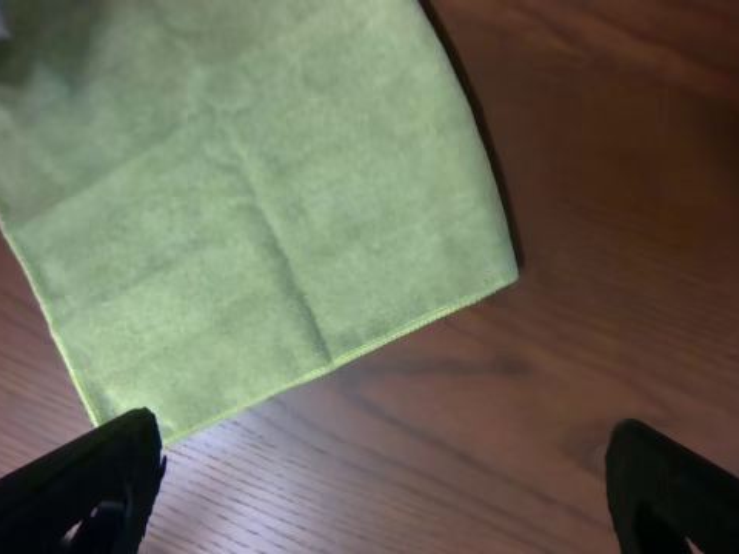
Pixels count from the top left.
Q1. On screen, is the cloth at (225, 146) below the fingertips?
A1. no

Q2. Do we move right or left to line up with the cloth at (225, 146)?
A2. left

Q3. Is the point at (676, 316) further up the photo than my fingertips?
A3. yes

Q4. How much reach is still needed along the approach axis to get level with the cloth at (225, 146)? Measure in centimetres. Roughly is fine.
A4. 23

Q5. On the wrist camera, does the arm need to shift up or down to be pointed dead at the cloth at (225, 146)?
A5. up

